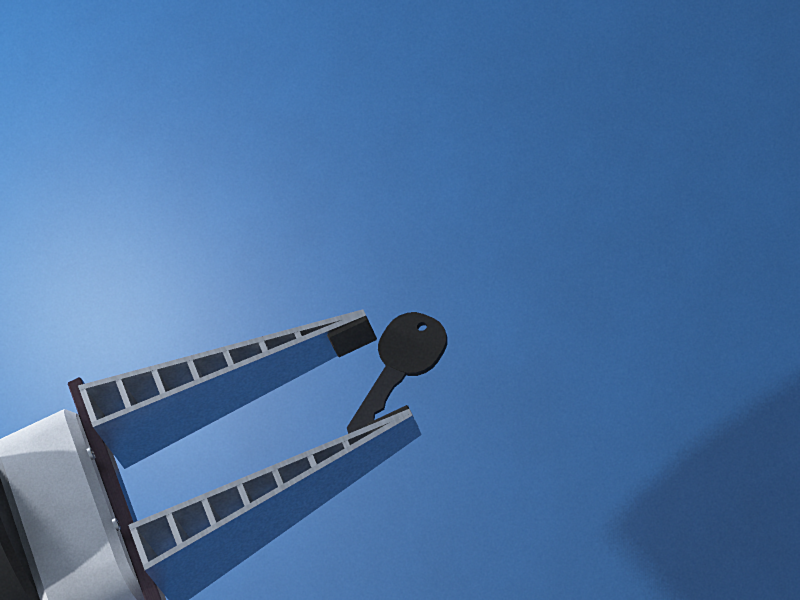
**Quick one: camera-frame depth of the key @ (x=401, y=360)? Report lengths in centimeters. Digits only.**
85.8

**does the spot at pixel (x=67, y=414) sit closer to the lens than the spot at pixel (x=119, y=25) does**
yes

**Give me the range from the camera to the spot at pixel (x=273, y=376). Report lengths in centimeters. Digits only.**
87.3

